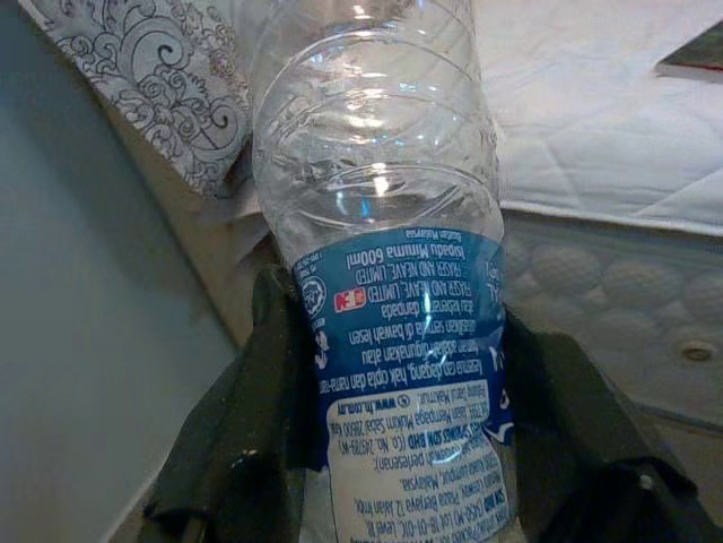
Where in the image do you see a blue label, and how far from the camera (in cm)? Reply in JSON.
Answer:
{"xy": [384, 328], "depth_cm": 7.1}

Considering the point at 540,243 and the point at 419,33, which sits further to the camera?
the point at 540,243

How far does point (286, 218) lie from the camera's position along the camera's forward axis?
9.0 centimetres

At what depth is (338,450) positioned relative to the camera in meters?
0.07

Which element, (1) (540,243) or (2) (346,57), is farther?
(1) (540,243)

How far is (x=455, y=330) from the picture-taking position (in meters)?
0.07

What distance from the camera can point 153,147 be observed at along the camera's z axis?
0.47 m

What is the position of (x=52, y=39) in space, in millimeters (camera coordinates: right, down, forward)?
(-288, -214, 417)

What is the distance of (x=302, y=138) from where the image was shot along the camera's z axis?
9.2 centimetres

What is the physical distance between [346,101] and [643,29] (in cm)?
62.6

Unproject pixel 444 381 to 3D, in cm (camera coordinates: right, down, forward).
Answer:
(1.2, 1.7, 7.1)

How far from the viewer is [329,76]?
0.10 metres

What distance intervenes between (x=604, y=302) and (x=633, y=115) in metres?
0.19

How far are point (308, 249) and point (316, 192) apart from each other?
0.01 metres

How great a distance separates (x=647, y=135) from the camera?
0.42 meters

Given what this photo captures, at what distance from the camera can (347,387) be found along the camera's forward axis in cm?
7.2

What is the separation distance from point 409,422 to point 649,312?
0.49 meters

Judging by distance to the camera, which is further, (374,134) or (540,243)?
(540,243)
